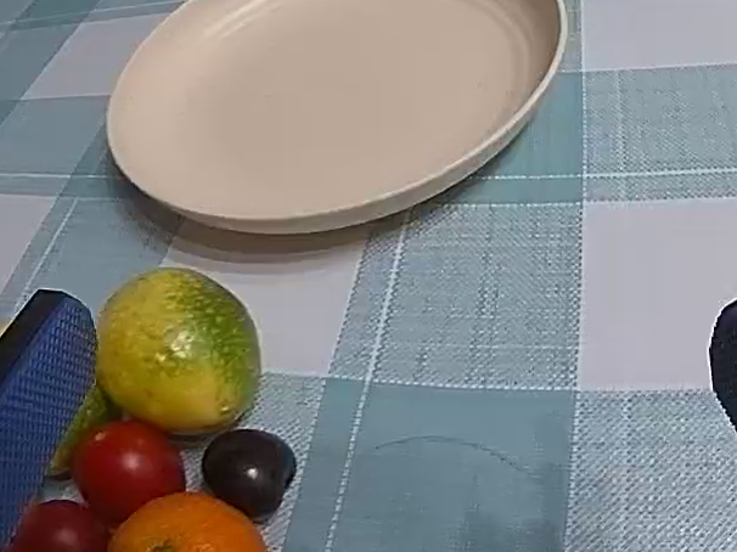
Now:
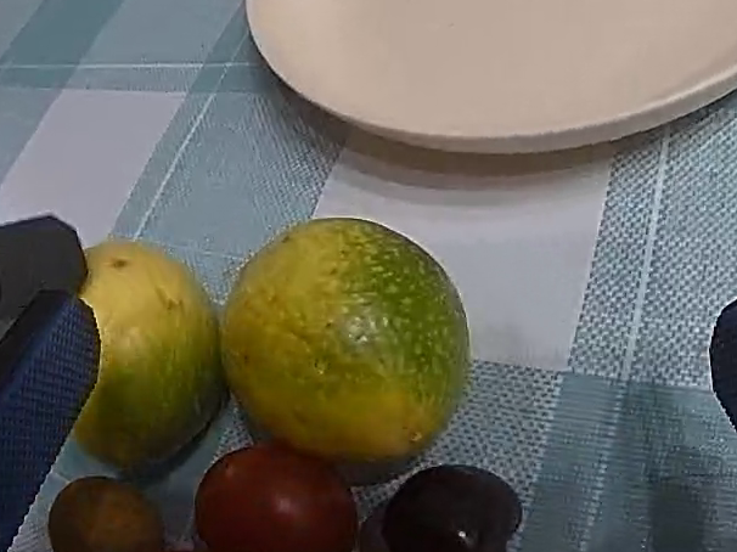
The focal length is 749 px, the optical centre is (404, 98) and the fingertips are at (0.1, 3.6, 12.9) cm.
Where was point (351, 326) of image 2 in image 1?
[183, 331]
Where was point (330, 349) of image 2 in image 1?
[169, 346]
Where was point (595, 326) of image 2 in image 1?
[348, 348]
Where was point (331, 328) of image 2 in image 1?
[170, 332]
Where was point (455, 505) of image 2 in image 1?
[254, 450]
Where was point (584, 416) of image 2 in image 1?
[340, 405]
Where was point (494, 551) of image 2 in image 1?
[281, 486]
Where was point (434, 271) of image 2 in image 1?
[237, 304]
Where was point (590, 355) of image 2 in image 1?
[344, 366]
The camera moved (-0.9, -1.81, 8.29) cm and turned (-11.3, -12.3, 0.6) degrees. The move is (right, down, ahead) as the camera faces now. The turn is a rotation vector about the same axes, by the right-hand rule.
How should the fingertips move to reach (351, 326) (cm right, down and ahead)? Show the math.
In image 1: (183, 331)
Lens distortion: too large to triangulate
Depth by eye ≈ 13.5 cm
Right of the camera ≈ -1.0 cm
Down from the camera ≈ 4.3 cm
Offset = (right, down, depth) - fingertips = (-1.0, 4.3, 13.5) - (0.1, 3.6, 12.9) = (-1.1, 0.7, 0.6) cm
Between the fingers? yes
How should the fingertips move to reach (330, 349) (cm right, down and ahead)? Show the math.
In image 1: (169, 346)
Lens distortion: too large to triangulate
Depth by eye ≈ 13.4 cm
Right of the camera ≈ -1.4 cm
Down from the camera ≈ 4.7 cm
Offset = (right, down, depth) - fingertips = (-1.4, 4.7, 13.4) - (0.1, 3.6, 12.9) = (-1.5, 1.1, 0.5) cm
Between the fingers? maybe
